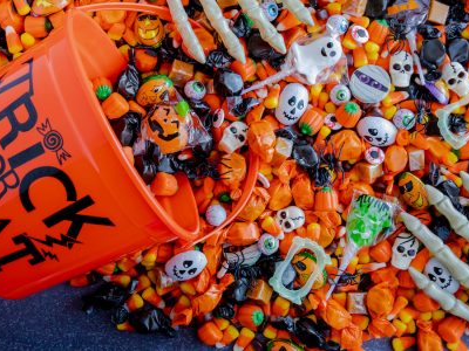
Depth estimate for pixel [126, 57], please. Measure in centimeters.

77.7

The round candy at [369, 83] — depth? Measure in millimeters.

792

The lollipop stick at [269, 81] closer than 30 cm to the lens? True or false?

False.

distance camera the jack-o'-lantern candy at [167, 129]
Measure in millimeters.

727

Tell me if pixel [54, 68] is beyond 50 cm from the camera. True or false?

True.

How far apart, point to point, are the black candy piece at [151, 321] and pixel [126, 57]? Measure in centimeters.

22.2

